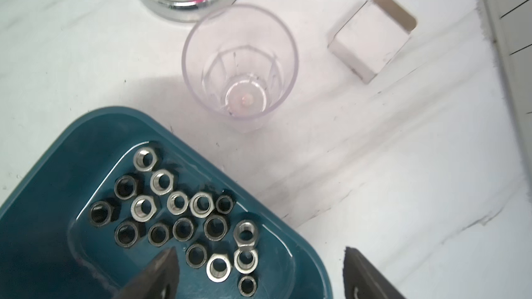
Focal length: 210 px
Approach-axis distance from fingertips to the box at (33,185), please. Use a full sentence. The approach-axis offset between the TCP and the box at (33,185) is 70 mm.
Which way to the white carton at (371,39) from the tool tip, left or right? Use a full sentence. The lateral correction needed for the white carton at (371,39) is to the right.
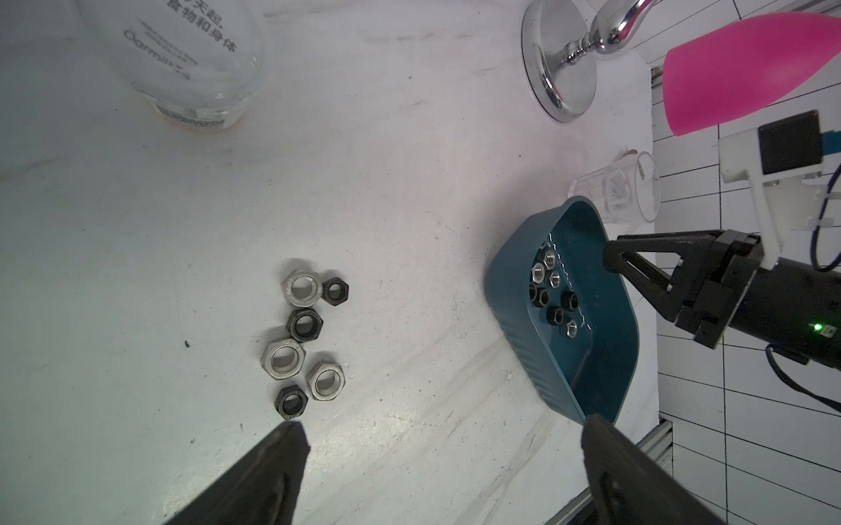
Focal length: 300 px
Approach-axis distance from fingertips to the storage box at (509,309), please. Use a full sentence. The approach-axis offset between the TCP and the storage box at (509,309) is 172 mm.
Which way to the storage box at (509,309) from the tool tip, left or right? Use a full sentence. The lateral correction needed for the storage box at (509,309) is to the right.
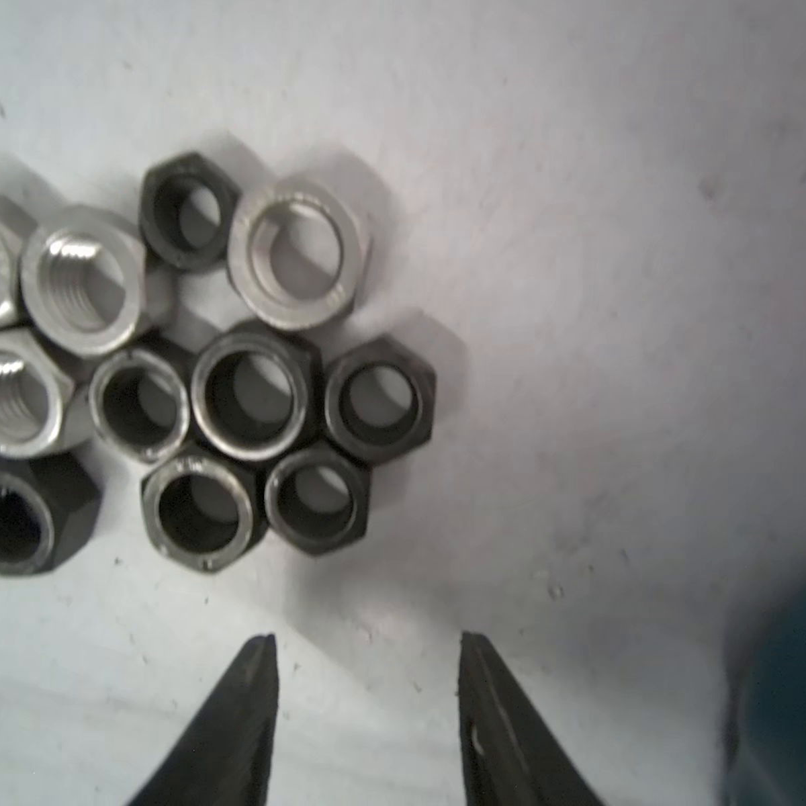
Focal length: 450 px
Approach-axis distance from fingertips to the silver-and-black hexagonal metal nuts at (204,401), please. Use a full sentence. The approach-axis offset between the TCP and the silver-and-black hexagonal metal nuts at (204,401) is 14 mm.
Which way to the silver-and-black hexagonal metal nuts at (204,401) from the tool tip, left or right? Use a full sentence. The lateral correction needed for the silver-and-black hexagonal metal nuts at (204,401) is to the left.
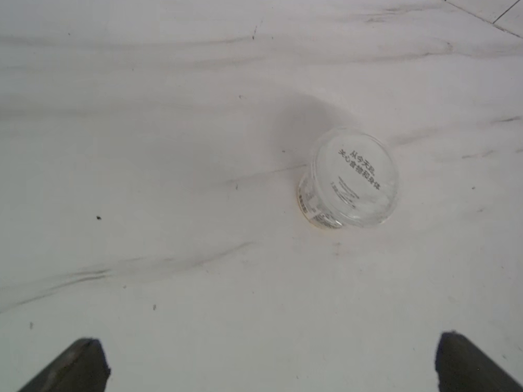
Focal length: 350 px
Approach-axis distance from fingertips to the small jar at (351,179), please. Use a full sentence. The approach-axis offset between the TCP and the small jar at (351,179) is 149 mm.
Which way to the small jar at (351,179) from the tool tip, left or right? Use a full sentence. The lateral correction needed for the small jar at (351,179) is to the right.
